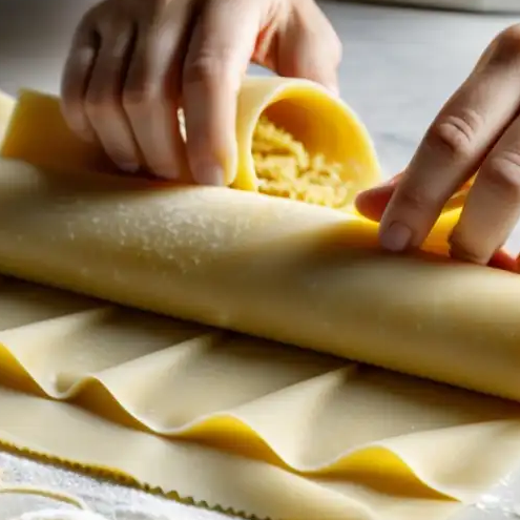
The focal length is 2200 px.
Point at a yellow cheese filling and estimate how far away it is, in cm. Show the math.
Location: (295, 169)
Edges: (252, 139), (347, 202)
Size in the image = √((347 − 252)² + (202 − 139)²) = 114 px
Actual size ≈ 4.9 cm
Distance from the camera = focal length × actual size / size in the image = 2200 × 4.9 / 114 = 94.6 cm
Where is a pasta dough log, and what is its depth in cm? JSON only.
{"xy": [188, 256], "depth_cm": 86.6}
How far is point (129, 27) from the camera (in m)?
0.93
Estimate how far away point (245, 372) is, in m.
0.84
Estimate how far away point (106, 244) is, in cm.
88.0
